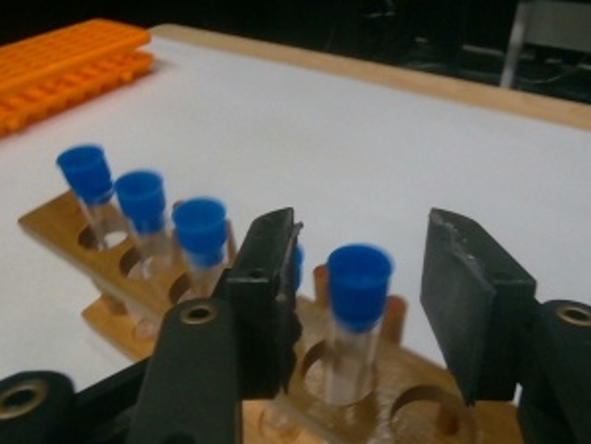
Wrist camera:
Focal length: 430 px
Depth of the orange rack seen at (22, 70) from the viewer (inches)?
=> 18.2 in
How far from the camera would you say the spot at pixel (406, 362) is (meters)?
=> 0.127 m
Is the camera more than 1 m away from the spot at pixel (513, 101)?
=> no
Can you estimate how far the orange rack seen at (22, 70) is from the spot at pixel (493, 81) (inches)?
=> 72.0 in
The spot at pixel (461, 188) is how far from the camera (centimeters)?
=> 32.3 cm
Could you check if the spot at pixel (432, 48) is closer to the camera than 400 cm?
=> yes
